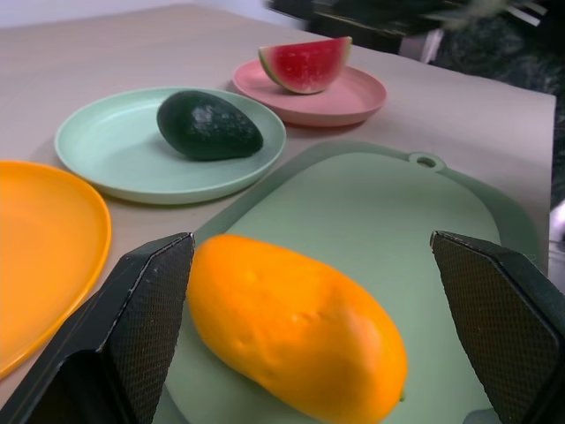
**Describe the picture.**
A gripper's two dark fingers are on either side of an orange object on a green cutting board, with plates and toy-like food on the table around it.

**Find the depth of pixel <231, 128>.**
11.2in.

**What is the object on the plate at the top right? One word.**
Watermelon

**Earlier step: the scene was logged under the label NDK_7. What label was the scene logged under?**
NDK_7

**Tell which is farther away: the pink plate at <353, 92> or pixel <405, 136>.**
The pink plate at <353, 92>.

**What's the 3D distance the pink plate at <353, 92> to pixel <231, 128>?**
9.0in.

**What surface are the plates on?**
A light-coloured table

**i need the depth for pixel <290, 210>**
10.1in.

